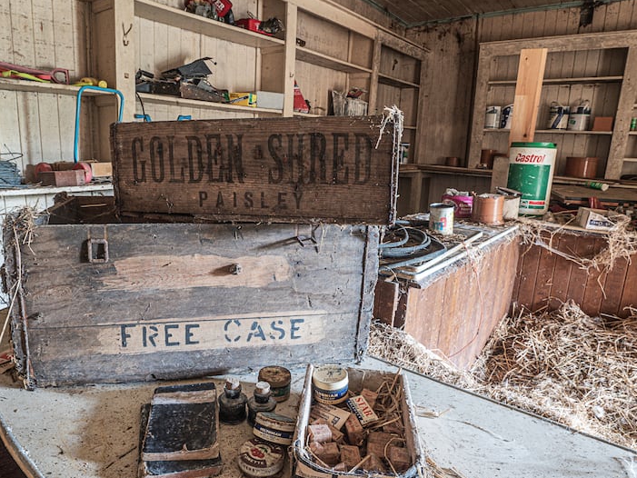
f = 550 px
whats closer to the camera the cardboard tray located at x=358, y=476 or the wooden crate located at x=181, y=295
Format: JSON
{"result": "cardboard tray"}
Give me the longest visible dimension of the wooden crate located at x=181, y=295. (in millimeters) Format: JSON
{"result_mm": 635}
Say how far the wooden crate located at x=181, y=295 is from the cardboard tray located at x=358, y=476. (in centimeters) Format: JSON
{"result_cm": 43.3}
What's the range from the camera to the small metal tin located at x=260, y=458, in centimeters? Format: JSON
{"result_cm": 79.5}
